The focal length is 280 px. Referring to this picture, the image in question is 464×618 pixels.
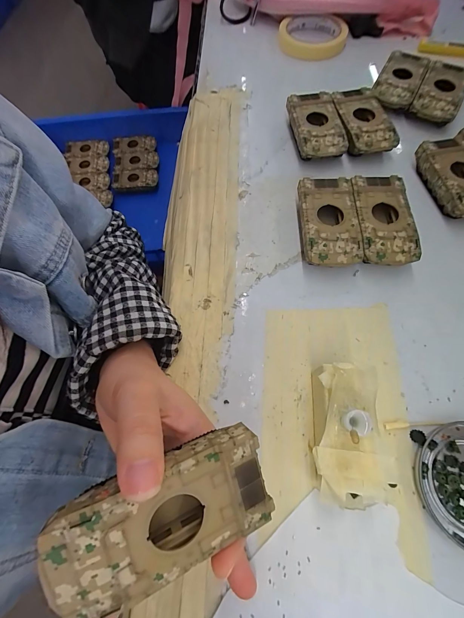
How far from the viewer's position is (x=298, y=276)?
26.3 cm

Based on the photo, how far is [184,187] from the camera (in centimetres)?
30.0

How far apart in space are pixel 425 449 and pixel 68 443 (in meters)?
0.268

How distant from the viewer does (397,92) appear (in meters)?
0.325

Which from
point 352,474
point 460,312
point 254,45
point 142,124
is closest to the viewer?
point 352,474

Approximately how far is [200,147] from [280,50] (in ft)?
0.762

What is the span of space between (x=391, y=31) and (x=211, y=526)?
632mm

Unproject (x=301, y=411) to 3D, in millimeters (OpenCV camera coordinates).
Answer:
(54, 80, 214)

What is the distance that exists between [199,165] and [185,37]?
50.7cm

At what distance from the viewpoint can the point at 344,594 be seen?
0.170 meters

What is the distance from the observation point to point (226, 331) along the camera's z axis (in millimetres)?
240

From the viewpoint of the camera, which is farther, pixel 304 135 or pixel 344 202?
pixel 304 135

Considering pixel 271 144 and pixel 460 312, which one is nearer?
pixel 460 312

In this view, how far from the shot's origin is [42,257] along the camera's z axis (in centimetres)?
18.1

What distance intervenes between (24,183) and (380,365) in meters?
0.289

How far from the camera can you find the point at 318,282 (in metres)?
0.259

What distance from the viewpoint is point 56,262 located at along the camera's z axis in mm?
187

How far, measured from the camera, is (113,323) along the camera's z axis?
0.196 metres

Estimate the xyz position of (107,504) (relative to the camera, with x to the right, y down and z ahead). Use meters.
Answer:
(-0.051, 0.080, 0.112)

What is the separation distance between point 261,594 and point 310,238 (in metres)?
0.259

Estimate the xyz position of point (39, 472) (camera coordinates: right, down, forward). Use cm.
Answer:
(-13.6, 11.6, 19.5)

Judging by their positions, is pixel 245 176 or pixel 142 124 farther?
pixel 142 124

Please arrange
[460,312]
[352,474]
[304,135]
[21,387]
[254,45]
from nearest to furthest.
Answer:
1. [352,474]
2. [21,387]
3. [460,312]
4. [304,135]
5. [254,45]
